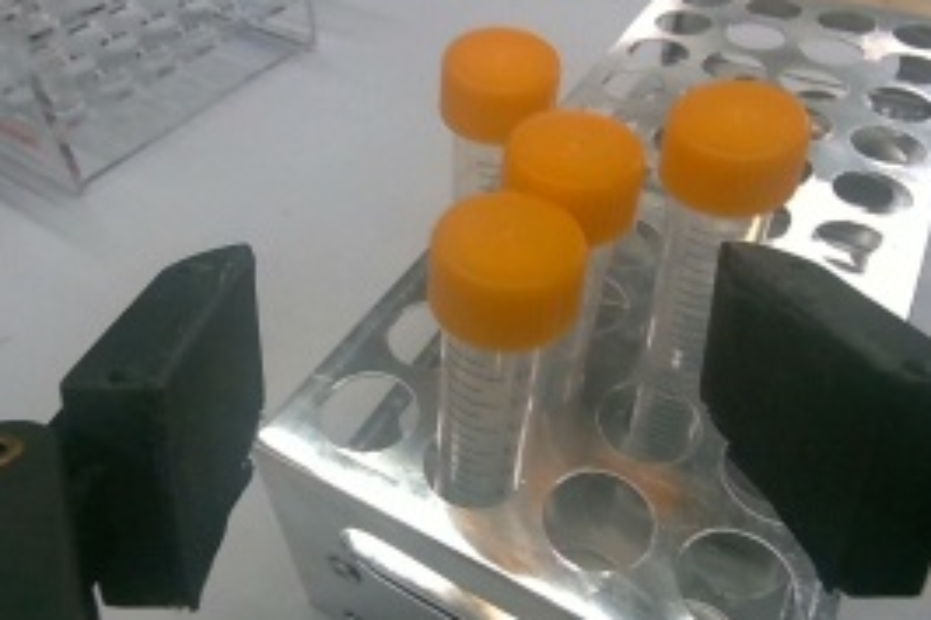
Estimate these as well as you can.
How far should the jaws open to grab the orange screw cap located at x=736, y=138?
about 20 millimetres
